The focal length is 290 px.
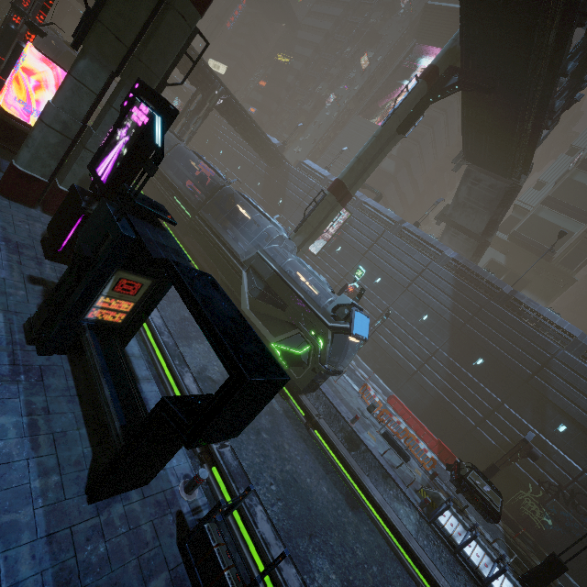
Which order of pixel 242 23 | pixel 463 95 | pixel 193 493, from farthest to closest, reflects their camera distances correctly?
pixel 242 23
pixel 463 95
pixel 193 493

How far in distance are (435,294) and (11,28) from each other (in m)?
35.6

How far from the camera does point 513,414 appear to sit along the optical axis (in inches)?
909

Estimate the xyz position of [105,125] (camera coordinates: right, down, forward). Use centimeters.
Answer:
(-679, -609, 1062)

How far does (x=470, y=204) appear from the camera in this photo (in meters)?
29.4

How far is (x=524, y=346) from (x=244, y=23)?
98080 mm

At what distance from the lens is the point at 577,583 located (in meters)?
19.6

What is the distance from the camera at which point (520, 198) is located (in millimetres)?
43469

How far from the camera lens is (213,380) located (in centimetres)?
1198

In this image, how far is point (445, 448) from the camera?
68.3 ft

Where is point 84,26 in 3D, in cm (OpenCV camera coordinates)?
(-640, -821, 901)

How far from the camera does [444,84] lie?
62.3 feet

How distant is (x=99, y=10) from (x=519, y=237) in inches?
1892

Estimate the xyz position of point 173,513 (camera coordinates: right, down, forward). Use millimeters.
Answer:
(-2337, 4289, 5730)

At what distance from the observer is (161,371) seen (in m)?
10.0

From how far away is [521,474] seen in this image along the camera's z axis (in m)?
22.0

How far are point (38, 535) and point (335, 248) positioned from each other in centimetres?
3292

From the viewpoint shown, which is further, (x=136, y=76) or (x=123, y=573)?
(x=136, y=76)

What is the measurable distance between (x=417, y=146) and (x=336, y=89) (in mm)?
21498

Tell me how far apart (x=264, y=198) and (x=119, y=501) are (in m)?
41.1

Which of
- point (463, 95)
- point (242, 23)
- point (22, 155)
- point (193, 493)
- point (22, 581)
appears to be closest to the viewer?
point (22, 581)

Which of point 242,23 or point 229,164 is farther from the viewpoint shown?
point 242,23

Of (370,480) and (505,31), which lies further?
(505,31)
